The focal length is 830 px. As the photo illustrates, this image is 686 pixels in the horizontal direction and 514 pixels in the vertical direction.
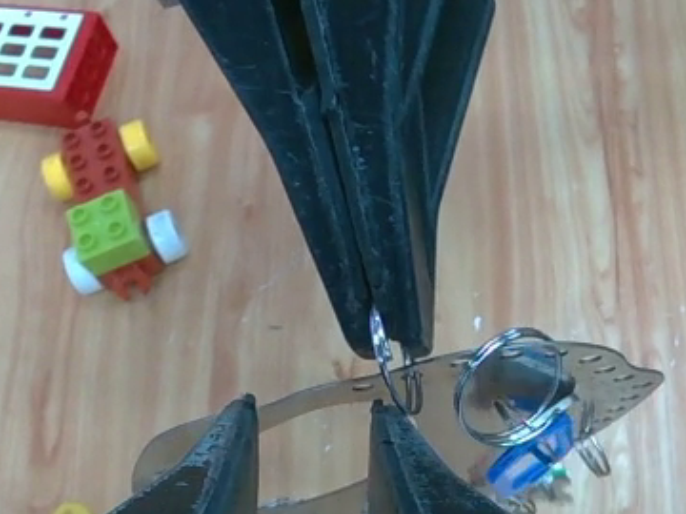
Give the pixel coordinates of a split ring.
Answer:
(509,383)

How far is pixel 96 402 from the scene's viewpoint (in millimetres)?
424

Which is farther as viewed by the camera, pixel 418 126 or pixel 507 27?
pixel 507 27

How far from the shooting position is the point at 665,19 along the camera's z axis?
1.549ft

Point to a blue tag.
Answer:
(530, 455)

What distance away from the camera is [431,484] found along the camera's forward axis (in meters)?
0.103

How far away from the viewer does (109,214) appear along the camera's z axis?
0.416 metres

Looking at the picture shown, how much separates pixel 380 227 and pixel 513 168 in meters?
0.330

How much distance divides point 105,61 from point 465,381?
42.5 cm

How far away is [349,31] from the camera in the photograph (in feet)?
0.397

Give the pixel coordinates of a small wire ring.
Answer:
(387, 379)

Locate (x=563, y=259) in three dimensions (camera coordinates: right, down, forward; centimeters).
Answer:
(11.1, 0.2, 42.0)

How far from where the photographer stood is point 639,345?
0.396 meters

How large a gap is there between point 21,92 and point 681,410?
39.3 centimetres

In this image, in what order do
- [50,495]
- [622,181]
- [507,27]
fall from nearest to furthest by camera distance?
[50,495] → [622,181] → [507,27]

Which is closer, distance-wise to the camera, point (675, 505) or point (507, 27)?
point (675, 505)

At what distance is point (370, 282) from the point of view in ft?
0.447

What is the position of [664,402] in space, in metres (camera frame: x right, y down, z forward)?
(0.149, 0.068, 0.382)

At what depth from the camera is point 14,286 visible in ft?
1.516

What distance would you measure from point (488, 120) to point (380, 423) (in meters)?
0.352
